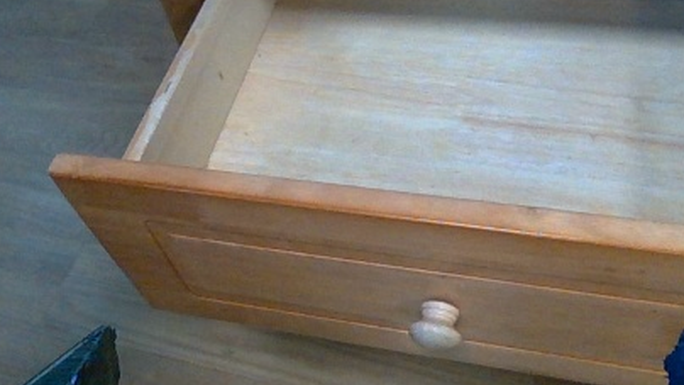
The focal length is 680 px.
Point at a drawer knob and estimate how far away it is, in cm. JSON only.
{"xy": [432, 333], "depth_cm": 31.4}
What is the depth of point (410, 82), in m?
0.447
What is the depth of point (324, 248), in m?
0.302
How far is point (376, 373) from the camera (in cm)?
64.1
